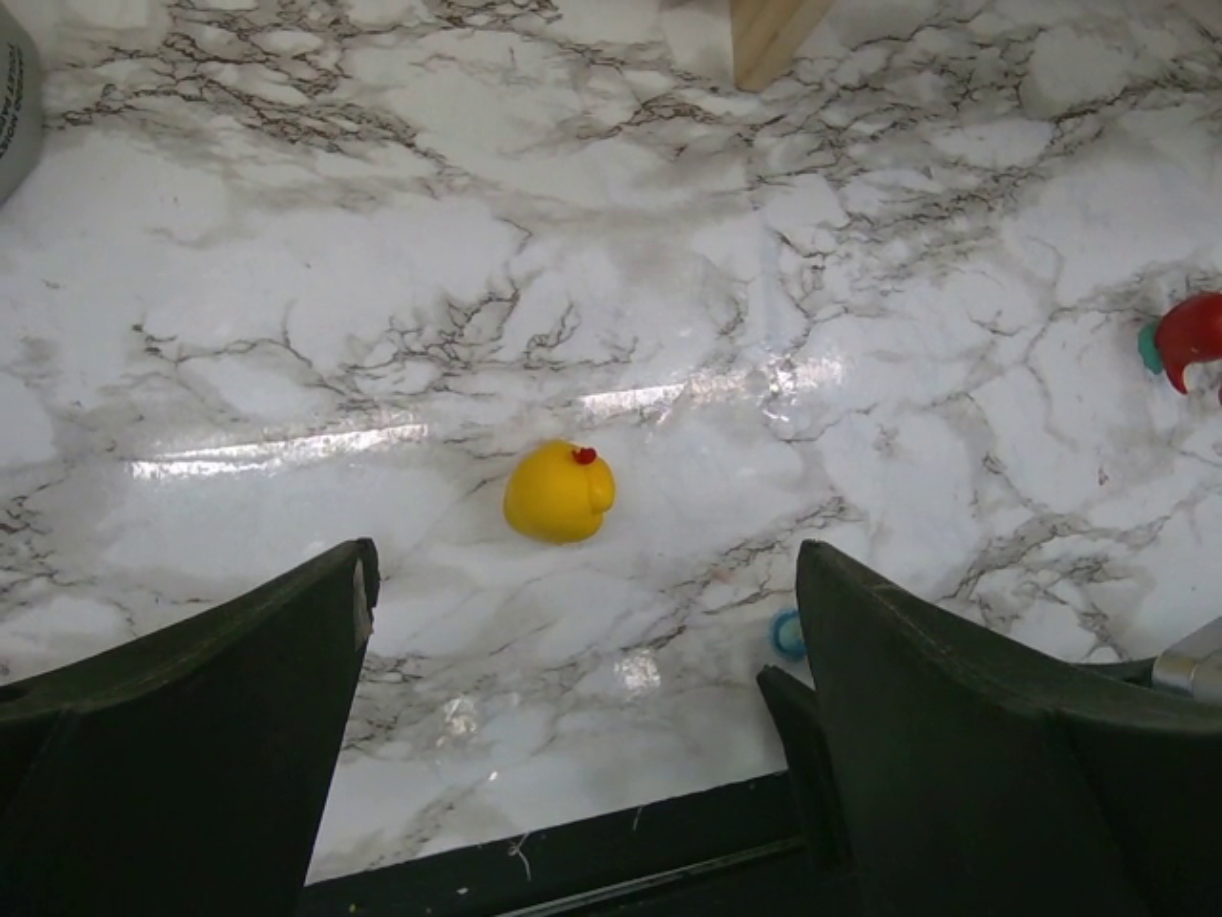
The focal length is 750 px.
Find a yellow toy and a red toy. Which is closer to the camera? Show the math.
Yellow toy: at (562, 488), depth ≈ 26.6 cm
Red toy: at (1186, 339), depth ≈ 37.3 cm
Compare the depths: 26.6 < 37.3
Answer: yellow toy
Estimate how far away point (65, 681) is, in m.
0.082
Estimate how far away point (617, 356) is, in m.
0.330
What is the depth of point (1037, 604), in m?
0.375
